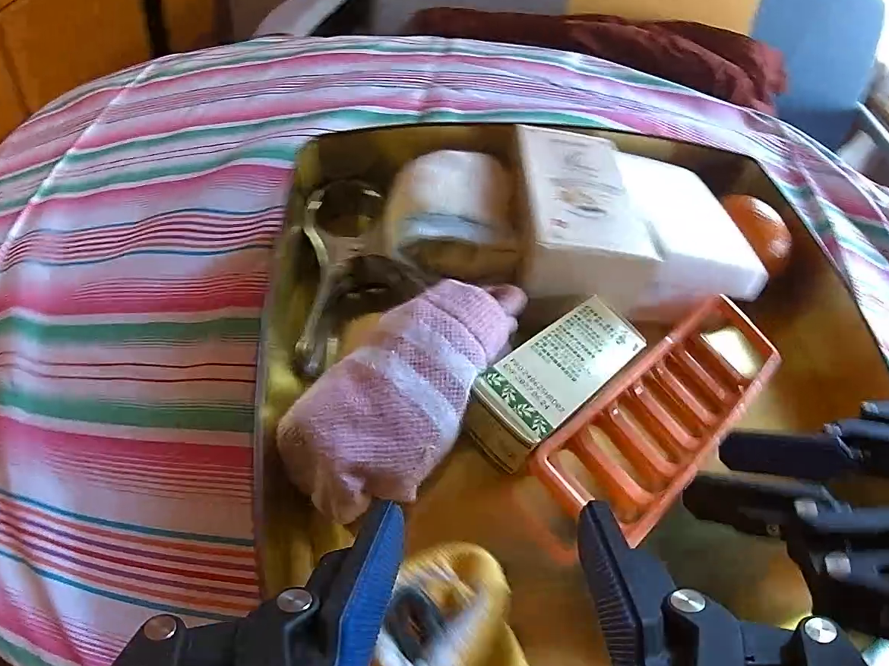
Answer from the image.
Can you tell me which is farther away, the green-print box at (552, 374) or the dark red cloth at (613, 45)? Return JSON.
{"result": "dark red cloth"}

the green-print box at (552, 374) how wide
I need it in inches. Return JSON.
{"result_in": 1.2}

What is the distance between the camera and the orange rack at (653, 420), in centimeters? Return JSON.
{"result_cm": 16.8}

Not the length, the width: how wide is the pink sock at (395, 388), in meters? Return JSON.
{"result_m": 0.043}

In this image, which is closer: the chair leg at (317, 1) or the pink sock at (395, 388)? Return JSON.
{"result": "pink sock"}

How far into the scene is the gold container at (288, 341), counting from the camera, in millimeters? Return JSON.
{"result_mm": 160}

